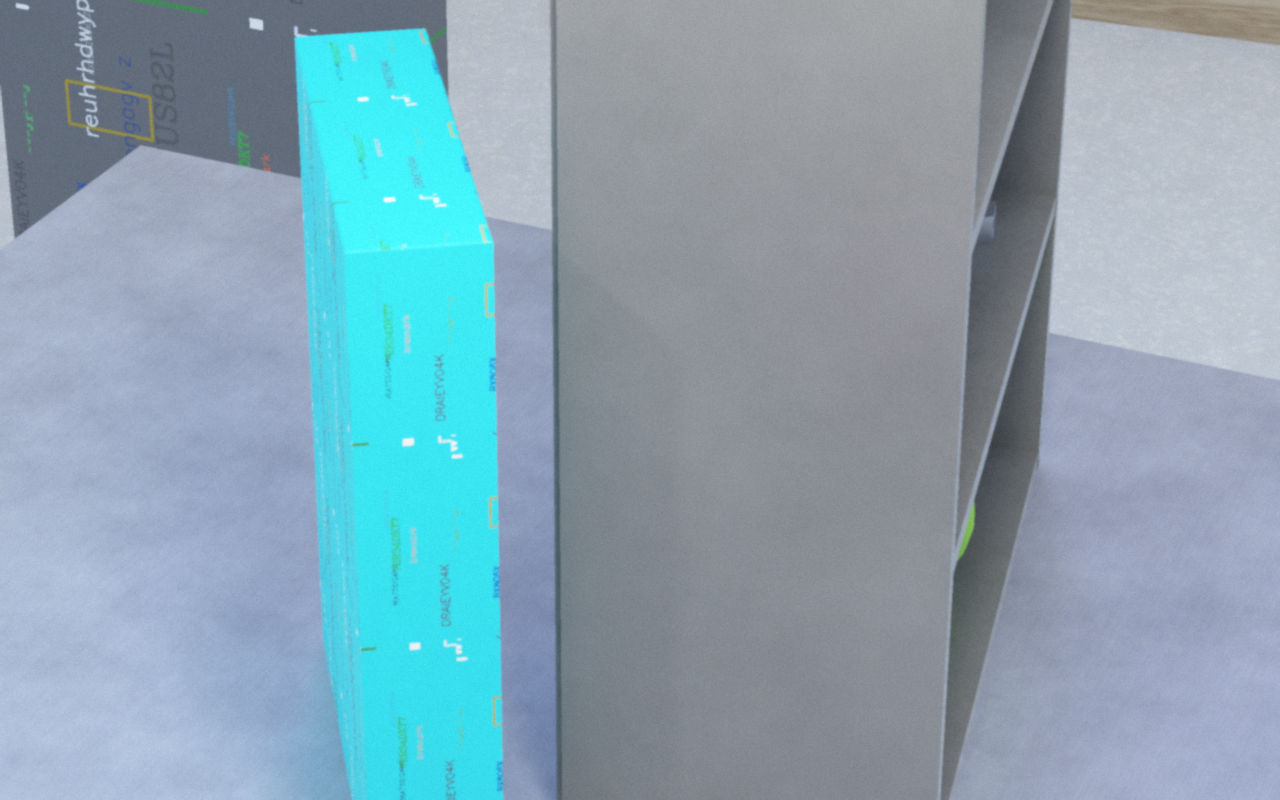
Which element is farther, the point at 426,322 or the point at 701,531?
the point at 701,531

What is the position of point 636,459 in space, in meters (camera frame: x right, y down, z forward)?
(-0.001, 0.023, 1.353)

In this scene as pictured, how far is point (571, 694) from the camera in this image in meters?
1.413

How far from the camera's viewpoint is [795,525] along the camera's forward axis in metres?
1.351

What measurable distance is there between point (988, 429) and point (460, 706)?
253 mm

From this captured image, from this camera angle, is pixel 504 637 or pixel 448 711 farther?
pixel 504 637

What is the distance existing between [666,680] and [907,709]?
98 millimetres

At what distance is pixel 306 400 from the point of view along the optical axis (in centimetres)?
176.3

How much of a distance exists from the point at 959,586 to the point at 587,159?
0.386 meters

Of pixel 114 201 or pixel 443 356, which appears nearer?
pixel 443 356

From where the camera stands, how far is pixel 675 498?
135.7 centimetres

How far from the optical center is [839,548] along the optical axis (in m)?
1.351

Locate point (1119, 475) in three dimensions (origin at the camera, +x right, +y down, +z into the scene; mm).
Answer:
(234, 37, 1702)

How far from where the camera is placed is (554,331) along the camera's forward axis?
4.392 feet

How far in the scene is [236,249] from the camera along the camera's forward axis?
190.9 centimetres

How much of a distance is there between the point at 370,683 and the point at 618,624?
0.107m

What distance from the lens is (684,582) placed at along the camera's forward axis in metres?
1.375

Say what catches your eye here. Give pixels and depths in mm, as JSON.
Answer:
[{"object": "box", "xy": [401, 419], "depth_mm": 1294}]
